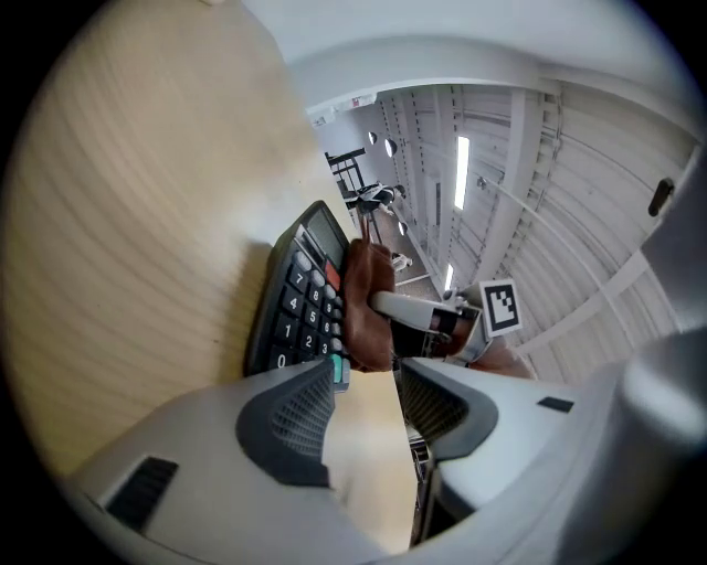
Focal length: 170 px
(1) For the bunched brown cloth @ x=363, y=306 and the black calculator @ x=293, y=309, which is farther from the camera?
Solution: bunched brown cloth
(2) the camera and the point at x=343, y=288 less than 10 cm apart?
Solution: No
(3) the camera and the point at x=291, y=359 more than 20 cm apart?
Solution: No
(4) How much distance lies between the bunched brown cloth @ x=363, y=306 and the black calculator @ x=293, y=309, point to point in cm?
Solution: 7.9
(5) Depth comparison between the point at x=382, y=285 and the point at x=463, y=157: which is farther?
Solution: point at x=463, y=157
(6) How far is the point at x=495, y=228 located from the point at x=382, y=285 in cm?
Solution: 290.6
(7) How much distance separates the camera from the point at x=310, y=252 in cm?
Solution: 12.1
